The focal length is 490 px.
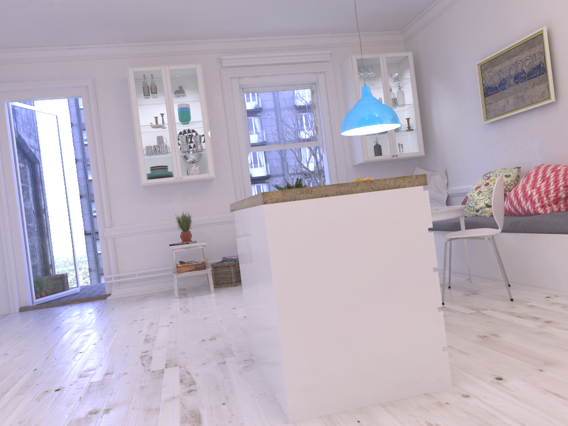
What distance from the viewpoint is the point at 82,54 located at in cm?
569

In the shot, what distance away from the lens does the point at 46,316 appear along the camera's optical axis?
4952mm

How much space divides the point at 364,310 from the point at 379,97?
463 cm

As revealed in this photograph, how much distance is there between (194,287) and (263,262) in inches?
157

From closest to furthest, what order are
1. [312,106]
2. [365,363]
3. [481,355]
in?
[365,363] → [481,355] → [312,106]

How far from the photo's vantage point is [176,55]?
19.4ft

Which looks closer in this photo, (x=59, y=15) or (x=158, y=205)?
(x=59, y=15)

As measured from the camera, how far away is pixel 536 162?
4.45 metres

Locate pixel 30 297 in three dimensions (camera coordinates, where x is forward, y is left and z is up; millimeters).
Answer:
(5655, 2911, -972)

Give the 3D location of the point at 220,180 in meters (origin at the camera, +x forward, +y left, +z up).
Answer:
(6.00, 0.78, 0.40)

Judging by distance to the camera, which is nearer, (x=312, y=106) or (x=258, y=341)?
(x=258, y=341)

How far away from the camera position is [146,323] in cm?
395

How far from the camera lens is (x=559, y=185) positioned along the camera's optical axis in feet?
12.5

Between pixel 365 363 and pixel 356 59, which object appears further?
pixel 356 59

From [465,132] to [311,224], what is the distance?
13.9ft

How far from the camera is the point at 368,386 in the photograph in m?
1.85

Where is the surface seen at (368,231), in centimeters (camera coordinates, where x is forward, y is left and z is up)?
(186, -32, -7)

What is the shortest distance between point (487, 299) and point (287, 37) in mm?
4167

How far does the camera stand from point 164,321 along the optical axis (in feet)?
12.9

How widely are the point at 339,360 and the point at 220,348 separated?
1.26 m

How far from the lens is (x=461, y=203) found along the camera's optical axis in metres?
4.83

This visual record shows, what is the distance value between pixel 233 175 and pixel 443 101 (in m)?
2.66

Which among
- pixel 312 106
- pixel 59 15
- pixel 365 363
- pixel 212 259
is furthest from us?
pixel 312 106
